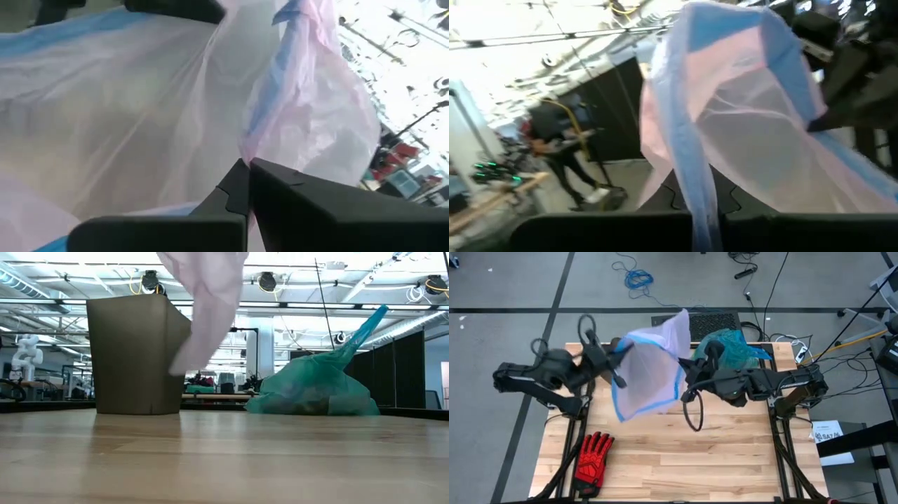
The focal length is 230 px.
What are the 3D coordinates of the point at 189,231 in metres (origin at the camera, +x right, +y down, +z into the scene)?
(-0.006, 0.016, 0.035)

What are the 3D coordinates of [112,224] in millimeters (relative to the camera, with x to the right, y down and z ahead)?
(-18, 16, 36)

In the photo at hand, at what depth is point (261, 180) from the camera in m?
0.08

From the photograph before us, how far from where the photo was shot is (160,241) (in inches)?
1.42

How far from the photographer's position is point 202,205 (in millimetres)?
65

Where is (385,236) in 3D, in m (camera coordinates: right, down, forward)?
(0.024, 0.017, 0.034)

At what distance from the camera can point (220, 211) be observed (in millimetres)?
60

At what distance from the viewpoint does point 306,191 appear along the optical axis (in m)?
0.06

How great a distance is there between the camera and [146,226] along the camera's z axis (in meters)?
0.04

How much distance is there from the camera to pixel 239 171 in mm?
88

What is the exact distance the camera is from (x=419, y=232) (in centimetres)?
3.4

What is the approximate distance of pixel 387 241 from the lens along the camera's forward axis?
0.03 meters
